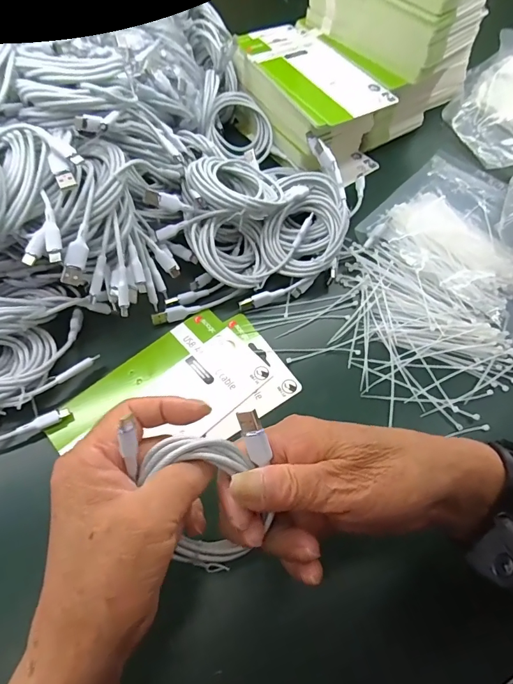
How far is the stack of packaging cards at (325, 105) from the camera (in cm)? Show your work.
Endpoints: (236, 38), (361, 143)
Physical span: about 20.6 cm
Span in pixels = sqrt((361 - 236)^2 + (143 - 38)^2) = 163 px
Focal length: about 410 px
Depth = focal length * physical span / span in pixels = 410 * 20.6 / 163 = 51.8 cm
